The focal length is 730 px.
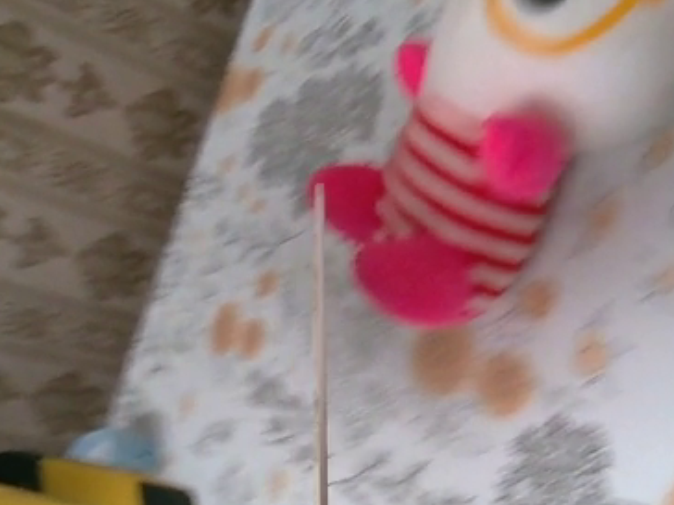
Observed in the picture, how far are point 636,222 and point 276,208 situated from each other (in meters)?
0.272

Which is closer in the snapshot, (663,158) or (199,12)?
(663,158)

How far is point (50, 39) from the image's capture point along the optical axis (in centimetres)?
61.6

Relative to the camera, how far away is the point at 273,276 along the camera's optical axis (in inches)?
19.17

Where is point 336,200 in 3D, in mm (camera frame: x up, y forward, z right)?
(23, 335, -1)

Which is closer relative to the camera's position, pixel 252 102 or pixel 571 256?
pixel 571 256

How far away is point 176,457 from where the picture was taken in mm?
521

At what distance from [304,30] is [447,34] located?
28.6cm

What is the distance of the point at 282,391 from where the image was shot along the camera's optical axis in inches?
17.32

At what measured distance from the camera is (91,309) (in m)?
0.675

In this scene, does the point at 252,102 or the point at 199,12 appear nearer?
the point at 252,102

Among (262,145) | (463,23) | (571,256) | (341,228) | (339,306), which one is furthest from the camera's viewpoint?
(262,145)

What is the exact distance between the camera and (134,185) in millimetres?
677

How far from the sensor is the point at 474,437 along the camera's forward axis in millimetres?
317

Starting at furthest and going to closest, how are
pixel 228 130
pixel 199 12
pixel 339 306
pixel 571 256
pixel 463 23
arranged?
pixel 199 12 → pixel 228 130 → pixel 339 306 → pixel 571 256 → pixel 463 23

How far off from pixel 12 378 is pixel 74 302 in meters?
0.089

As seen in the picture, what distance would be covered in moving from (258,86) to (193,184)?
0.106 metres

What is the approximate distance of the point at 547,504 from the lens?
28.0 centimetres

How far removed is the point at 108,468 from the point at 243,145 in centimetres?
36.0

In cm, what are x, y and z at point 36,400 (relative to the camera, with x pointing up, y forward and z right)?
(-13.9, 66.0, -28.3)

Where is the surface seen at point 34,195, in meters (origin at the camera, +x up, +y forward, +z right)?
(0.050, 0.630, -0.265)

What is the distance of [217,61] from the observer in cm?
69.9

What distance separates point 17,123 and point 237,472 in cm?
36.1
